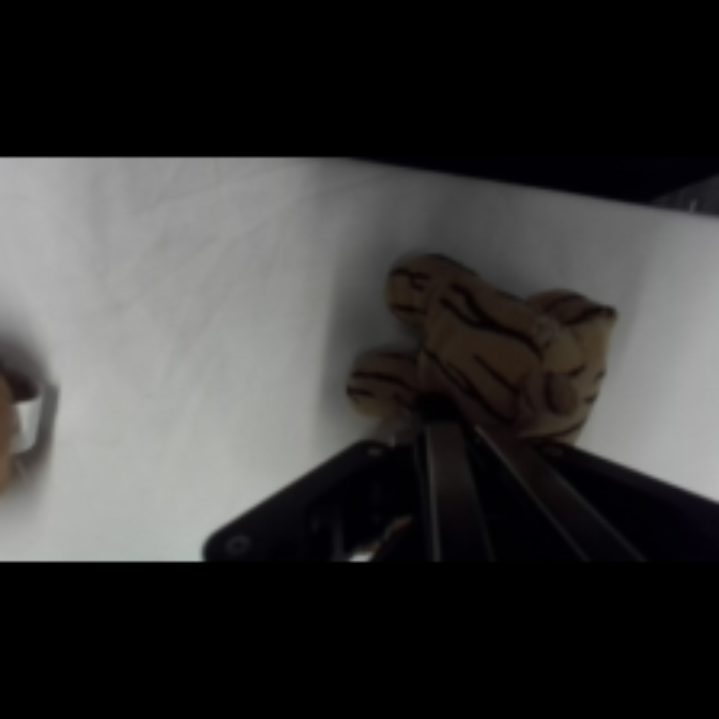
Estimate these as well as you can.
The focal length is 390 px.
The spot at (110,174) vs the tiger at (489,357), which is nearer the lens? The tiger at (489,357).
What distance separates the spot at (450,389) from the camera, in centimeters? 14.5 cm.
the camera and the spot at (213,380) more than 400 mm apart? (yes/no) No.
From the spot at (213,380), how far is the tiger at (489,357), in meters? 0.124 m.
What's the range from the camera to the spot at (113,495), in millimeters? 197 mm.
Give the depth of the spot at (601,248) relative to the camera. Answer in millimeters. 164 mm.
